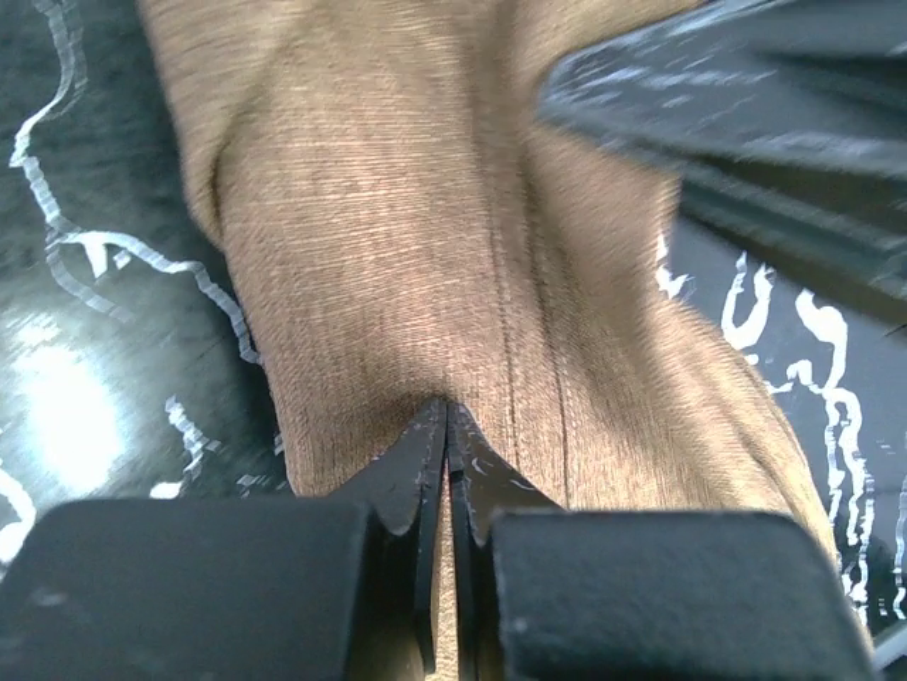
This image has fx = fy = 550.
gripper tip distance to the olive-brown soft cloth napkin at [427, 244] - 0.046 meters
